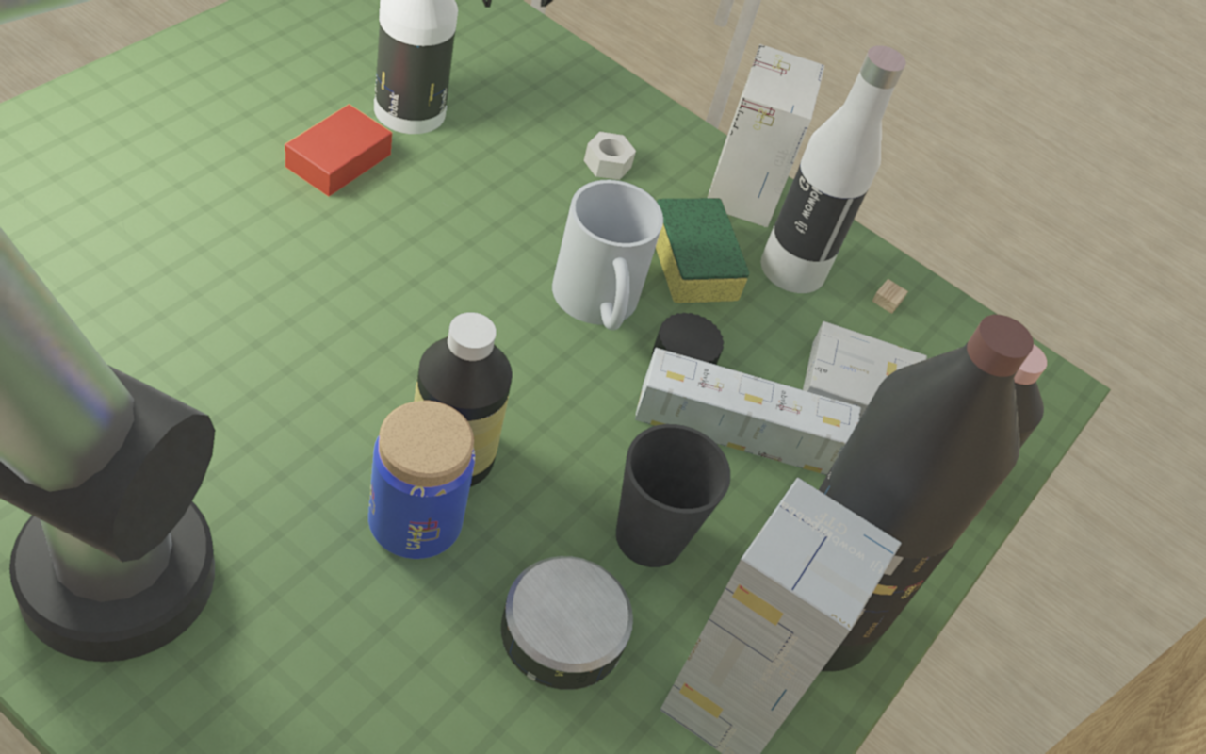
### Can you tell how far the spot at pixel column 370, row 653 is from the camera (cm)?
Around 81.4 cm

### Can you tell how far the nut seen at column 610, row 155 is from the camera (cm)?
Around 116.5 cm

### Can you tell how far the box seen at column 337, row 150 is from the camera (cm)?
Around 106.2 cm

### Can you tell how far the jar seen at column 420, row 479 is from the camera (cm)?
Around 78.6 cm

